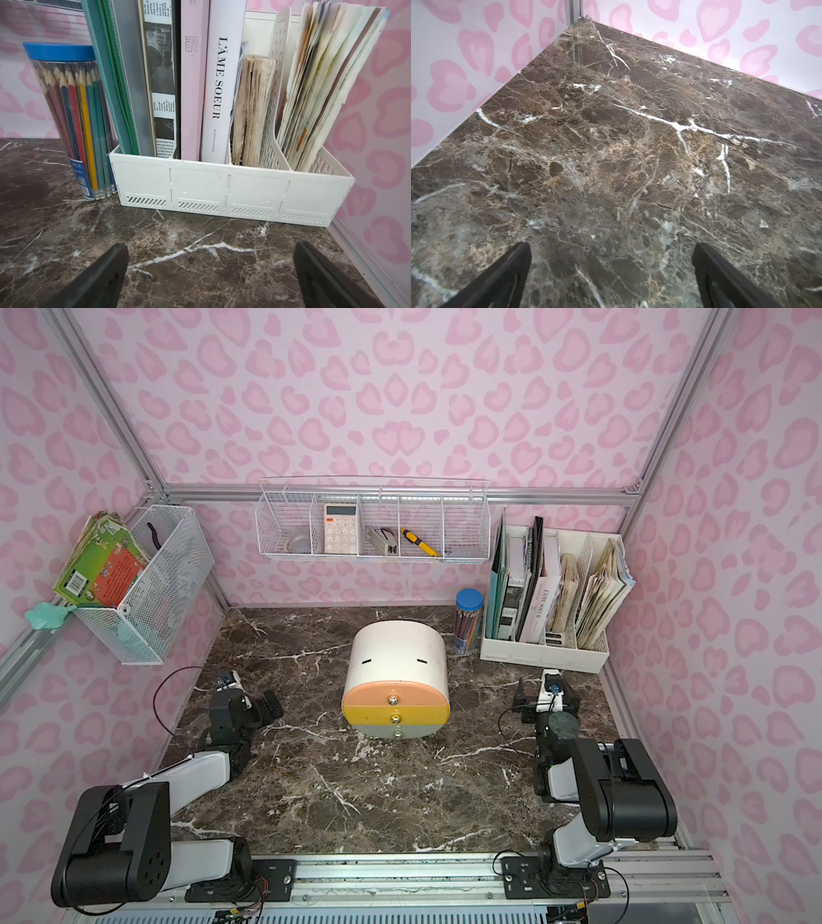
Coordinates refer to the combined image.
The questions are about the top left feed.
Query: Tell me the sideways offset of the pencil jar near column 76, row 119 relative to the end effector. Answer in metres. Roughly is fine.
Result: 0.17 m to the left
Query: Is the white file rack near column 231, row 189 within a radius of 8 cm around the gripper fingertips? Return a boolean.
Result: false
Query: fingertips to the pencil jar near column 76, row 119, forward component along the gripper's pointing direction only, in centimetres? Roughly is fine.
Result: 15 cm
